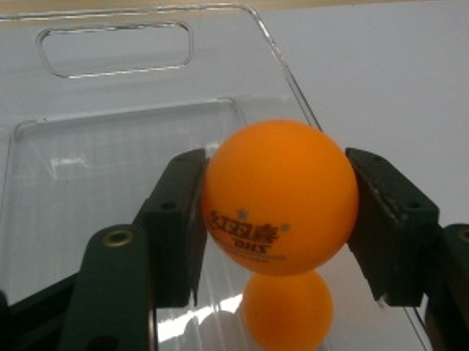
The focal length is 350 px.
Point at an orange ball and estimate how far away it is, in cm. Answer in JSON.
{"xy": [280, 192], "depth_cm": 7.0}
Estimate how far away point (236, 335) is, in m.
0.173
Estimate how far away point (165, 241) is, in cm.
7.4
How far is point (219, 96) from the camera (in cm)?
26.9
